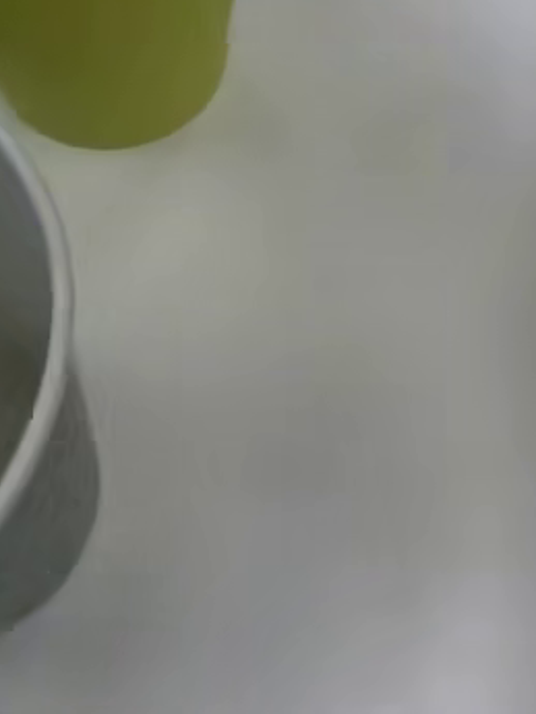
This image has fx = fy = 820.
sensor-to-point at 520,255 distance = 19.9 inches
depth of the point at 154,162 = 20.5 inches
line length the point at 408,406 to the point at 421,77 = 9.5 inches
